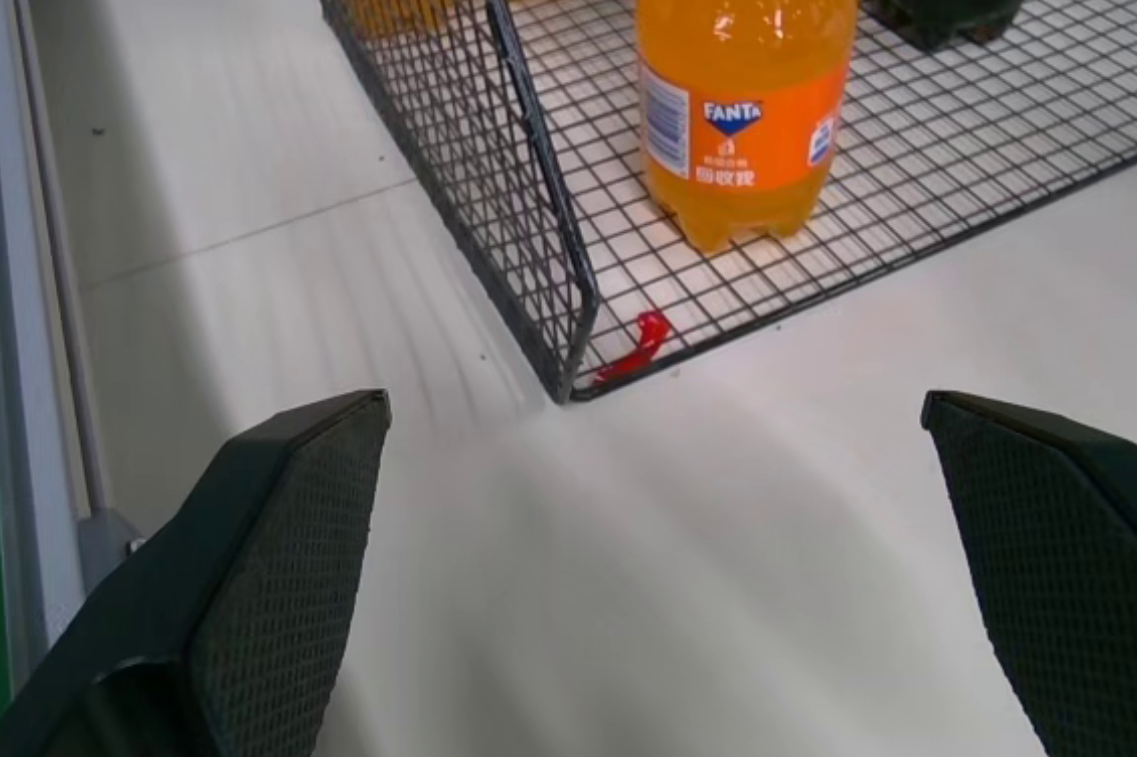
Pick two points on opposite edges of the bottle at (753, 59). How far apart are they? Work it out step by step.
True size ≈ 5.9 cm
Endpoints: (638, 59), (850, 59)
Size in pixels = 850 − 638 = 212 px
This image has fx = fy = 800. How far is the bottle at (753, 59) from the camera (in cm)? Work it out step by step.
Distance = focal length × true size ÷ size in pixels = 800 × 5.9 ÷ 212 = 22.3 cm
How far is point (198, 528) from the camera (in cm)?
6.7
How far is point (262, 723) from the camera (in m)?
0.066
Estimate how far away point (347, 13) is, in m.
0.337
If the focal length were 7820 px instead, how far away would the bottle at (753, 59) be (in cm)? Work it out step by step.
Distance = focal length × true size ÷ size in pixels = 7820 × 5.9 ÷ 212 = 217.6 cm
